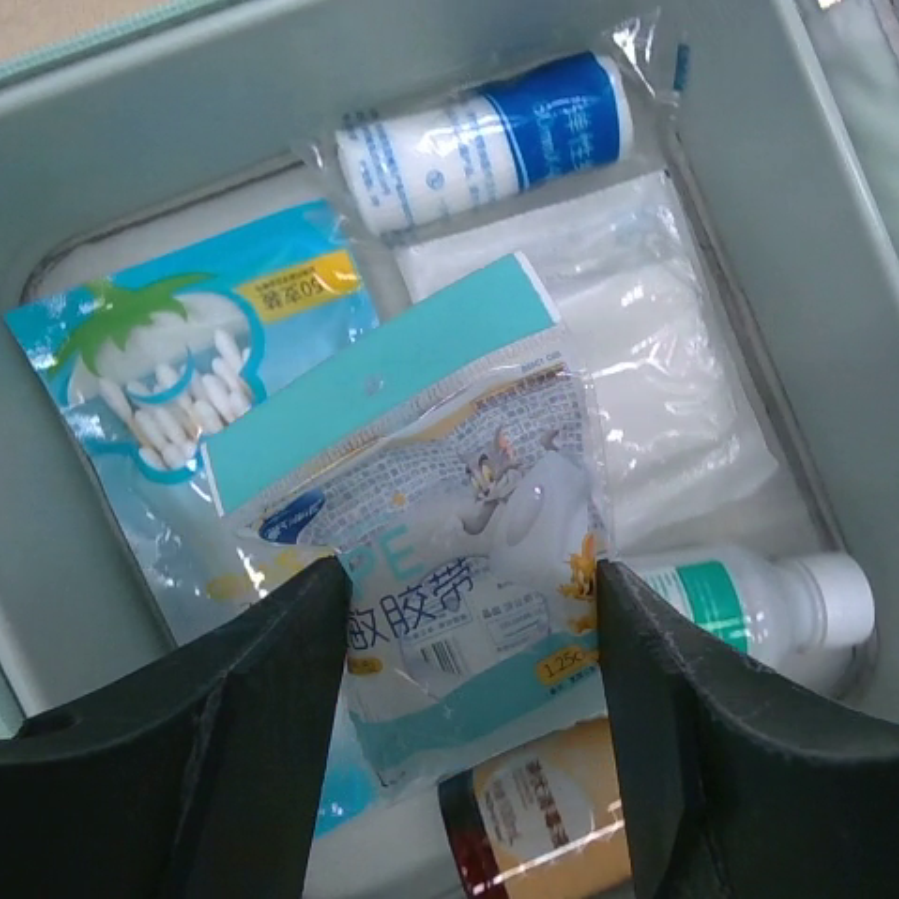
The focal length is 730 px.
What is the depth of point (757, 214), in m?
0.212
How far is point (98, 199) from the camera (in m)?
0.196
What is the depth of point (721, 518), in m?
0.253
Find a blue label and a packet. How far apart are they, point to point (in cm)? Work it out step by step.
Blue label: at (560, 111), depth ≈ 20.2 cm
Packet: at (451, 485), depth ≈ 13.5 cm
Offset in the image plane ≈ 10.4 cm
Depth offset = 20.2 - 13.5 = 6.7 cm
Total distance = sqrt(offset in the image plane^2 + depth offset^2) = sqrt(10.4^2 + 6.7^2) = 12.4 cm
